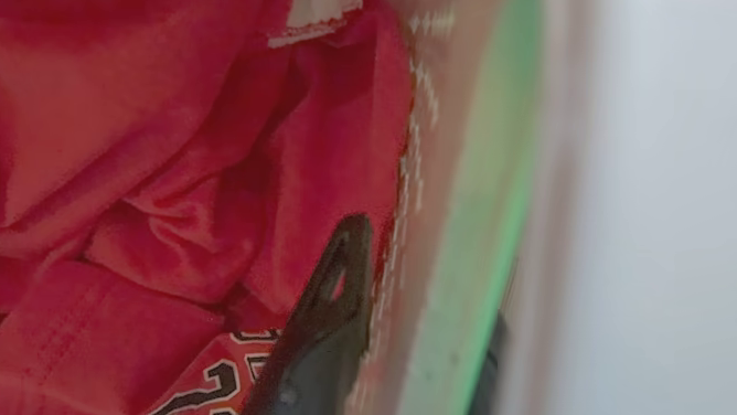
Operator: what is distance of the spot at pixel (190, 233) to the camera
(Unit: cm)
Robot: Approximately 12.5 cm.
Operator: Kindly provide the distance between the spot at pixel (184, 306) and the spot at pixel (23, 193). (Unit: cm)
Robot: Approximately 4.3 cm.
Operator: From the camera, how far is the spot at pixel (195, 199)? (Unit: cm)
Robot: Approximately 12.3 cm.
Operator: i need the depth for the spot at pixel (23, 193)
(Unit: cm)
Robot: Approximately 11.8 cm.
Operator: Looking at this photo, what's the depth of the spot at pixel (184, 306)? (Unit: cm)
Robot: Approximately 13.7 cm.
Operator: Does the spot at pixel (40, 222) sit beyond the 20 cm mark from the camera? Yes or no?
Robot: No.
